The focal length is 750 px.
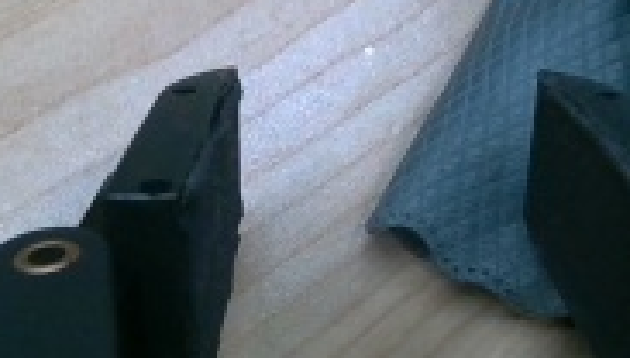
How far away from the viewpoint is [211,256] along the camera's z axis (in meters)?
0.082

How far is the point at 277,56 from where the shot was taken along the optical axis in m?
0.130

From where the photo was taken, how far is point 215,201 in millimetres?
84

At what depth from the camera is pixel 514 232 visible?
0.331ft

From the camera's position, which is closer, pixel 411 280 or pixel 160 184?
pixel 160 184

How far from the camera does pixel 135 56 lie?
12.8cm

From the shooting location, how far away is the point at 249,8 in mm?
134

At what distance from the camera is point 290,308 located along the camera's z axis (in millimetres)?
113

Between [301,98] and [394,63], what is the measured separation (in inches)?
0.72

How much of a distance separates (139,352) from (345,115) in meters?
0.062

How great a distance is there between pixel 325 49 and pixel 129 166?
6.4 cm

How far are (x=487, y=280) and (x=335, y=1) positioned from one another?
0.193 feet

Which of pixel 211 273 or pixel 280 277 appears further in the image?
pixel 280 277

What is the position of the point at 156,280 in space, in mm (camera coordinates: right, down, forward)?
(-15, 10, 73)

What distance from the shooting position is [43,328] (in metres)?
0.059

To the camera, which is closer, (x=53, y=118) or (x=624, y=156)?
(x=624, y=156)

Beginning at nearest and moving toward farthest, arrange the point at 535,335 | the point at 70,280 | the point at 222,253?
the point at 70,280 < the point at 222,253 < the point at 535,335

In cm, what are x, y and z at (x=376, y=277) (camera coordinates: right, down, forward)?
(0.9, 1.5, 11.6)

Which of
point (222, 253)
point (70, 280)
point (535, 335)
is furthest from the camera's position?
point (535, 335)

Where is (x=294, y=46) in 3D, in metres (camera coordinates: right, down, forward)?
(-0.004, -0.024, 0.131)

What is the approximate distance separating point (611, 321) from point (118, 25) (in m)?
0.093

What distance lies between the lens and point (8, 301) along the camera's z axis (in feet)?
0.205

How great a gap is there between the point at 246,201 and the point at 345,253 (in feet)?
0.058
